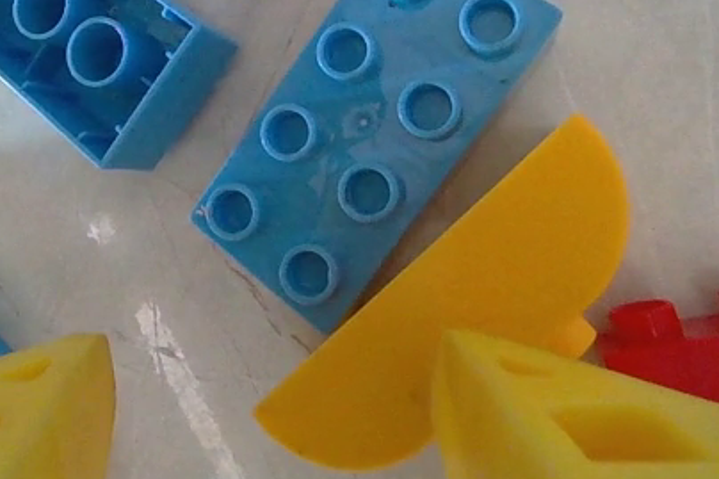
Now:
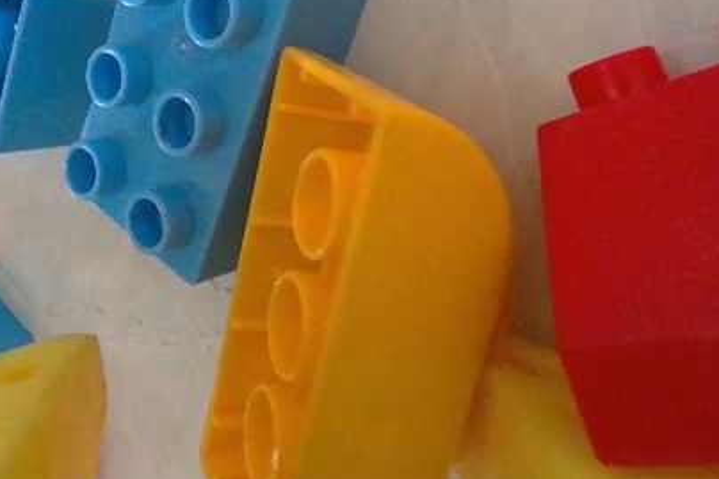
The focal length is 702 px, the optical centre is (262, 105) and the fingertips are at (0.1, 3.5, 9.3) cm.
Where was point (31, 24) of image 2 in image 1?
[186, 55]
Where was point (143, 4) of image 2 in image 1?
[347, 79]
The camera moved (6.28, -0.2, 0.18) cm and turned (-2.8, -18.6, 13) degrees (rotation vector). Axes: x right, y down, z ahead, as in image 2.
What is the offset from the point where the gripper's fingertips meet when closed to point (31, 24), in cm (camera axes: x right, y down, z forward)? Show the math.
Same point in image 1: (186, 55)
Lens distortion: small
With the camera's turn undone = (186, 55) rotated by (2.8, 18.6, -13) degrees = (401, 12)
Parallax in x = 401 - 31 = 370 px
Pixels from centre = 401 - 262 = 139 px
Depth = (focal length × move right - pixels from centre × move ahead) / parallax = (702 × 6.28 - 139 × 0.18) / 370 = (4408.56 - 25.02) / 370 = 4383.54 / 370 = 11.8 cm
Right of the camera = (x - centre x) × depth / focal length = (31 - 262) × 11.8 / 702 = -3.9 cm
Down from the camera = (y - centre y) × depth / focal length = (24 - 105) × 11.8 / 702 = -1.4 cm
From the fingertips = (right, down, depth) - fingertips = (-3.9, -1.4, 11.8) - (0.1, 3.5, 9.3) = (-4.0, -4.9, 2.5) cm
Between the fingers? no
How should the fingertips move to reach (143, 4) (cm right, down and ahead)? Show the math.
Same point in image 1: (347, 79)
Lens distortion: small
With the camera's turn undone = (347, 79) rotated by (2.8, 18.6, -13) degrees = (582, -8)
Parallax in x = 582 - 143 = 439 px
Pixels from centre = 582 - 262 = 320 px
Depth = (focal length × move right - pixels from centre × move ahead) / parallax = (702 × 6.28 - 320 × 0.18) / 439 = (4408.56 - 57.6) / 439 = 4350.96 / 439 = 9.9 cm
Right of the camera = (x - centre x) × depth / focal length = (143 - 262) × 9.9 / 702 = -1.7 cm
Down from the camera = (y - centre y) × depth / focal length = (4 - 105) × 9.9 / 702 = -1.4 cm
From the fingertips = (right, down, depth) - fingertips = (-1.7, -1.4, 9.9) - (0.1, 3.5, 9.3) = (-1.8, -4.9, 0.6) cm
Between the fingers? no
